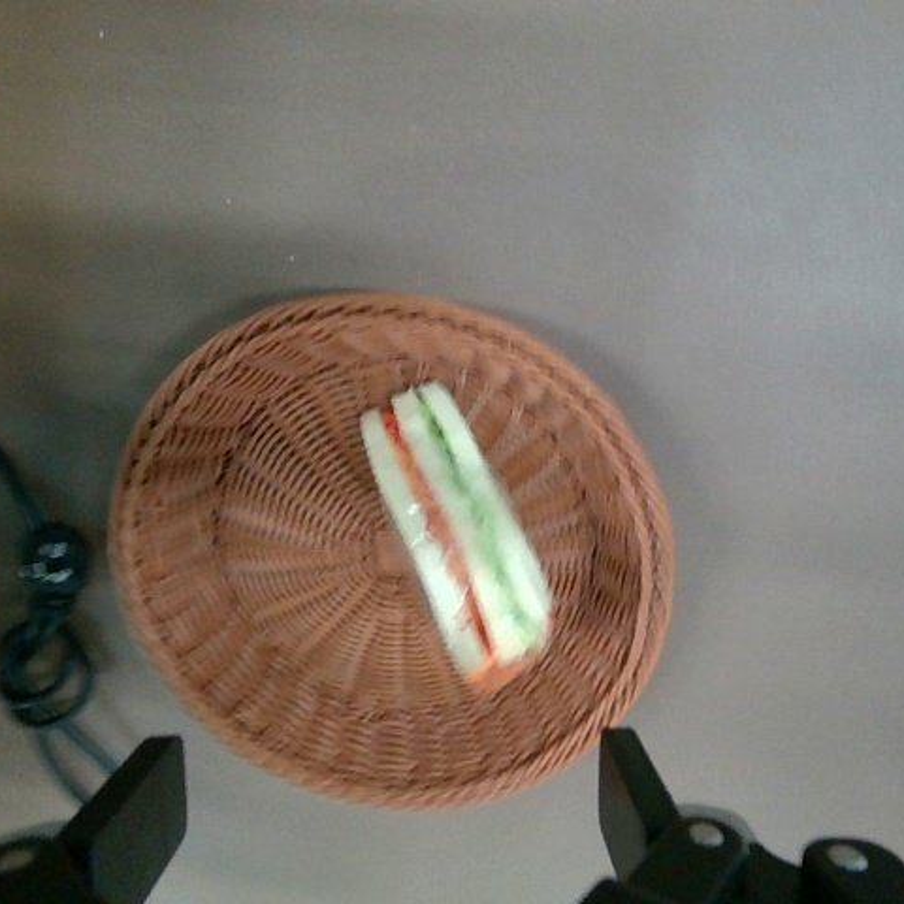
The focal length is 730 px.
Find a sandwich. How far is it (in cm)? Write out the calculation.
Position in the image: (454, 532)
Endpoints: (410, 554), (511, 512)
Apparent size = √((511 - 410)² + (554 - 512)²) = 109 px
Actual size ≈ 4.9 cm
Distance from the camera = focal length × actual size / apparent size = 730 × 4.9 / 109 = 32.8 cm
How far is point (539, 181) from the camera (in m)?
0.363
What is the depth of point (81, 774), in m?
0.503
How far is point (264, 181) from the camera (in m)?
0.372
